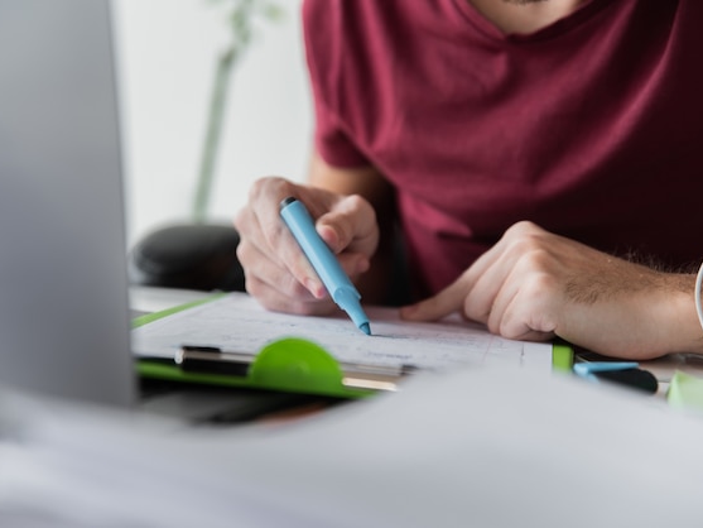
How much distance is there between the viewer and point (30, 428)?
280mm

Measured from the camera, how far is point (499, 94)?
97 centimetres

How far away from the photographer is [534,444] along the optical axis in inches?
11.9

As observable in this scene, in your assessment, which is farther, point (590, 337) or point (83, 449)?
point (590, 337)

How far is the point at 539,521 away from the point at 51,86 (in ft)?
0.85

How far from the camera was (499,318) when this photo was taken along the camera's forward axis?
2.22 ft

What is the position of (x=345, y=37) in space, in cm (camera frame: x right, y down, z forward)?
(-1, -28, 106)

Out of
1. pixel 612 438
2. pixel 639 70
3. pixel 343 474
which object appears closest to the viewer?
pixel 343 474

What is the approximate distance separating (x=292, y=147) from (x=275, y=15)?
346mm

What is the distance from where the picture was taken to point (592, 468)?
0.30 m

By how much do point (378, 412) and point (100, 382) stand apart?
5.5 inches

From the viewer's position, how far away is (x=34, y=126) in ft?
1.23

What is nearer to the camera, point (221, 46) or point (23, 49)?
point (23, 49)

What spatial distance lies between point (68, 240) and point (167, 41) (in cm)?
216

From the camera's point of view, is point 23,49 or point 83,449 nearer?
point 83,449

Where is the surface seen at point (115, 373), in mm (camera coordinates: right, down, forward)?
(-103, 48, 378)

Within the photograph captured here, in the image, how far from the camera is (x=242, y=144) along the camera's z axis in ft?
7.87

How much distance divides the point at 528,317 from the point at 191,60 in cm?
195

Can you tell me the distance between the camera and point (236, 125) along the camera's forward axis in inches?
94.2

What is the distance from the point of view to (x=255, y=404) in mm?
463

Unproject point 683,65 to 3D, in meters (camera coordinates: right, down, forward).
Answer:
(0.34, -0.20, 0.89)

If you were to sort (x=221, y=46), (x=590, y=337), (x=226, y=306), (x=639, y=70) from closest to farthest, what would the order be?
(x=590, y=337)
(x=226, y=306)
(x=639, y=70)
(x=221, y=46)

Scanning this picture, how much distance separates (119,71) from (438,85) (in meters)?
0.68
